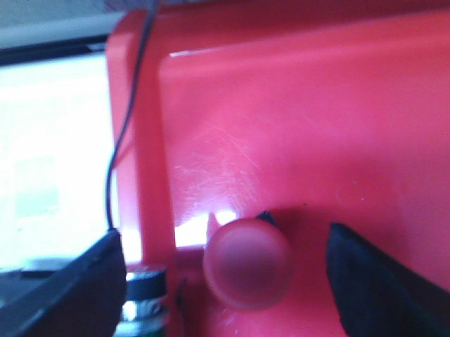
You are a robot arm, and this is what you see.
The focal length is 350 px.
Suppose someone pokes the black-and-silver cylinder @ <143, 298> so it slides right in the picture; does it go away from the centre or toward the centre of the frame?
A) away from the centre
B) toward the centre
B)
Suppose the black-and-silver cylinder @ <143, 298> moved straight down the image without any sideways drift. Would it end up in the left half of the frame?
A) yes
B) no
A)
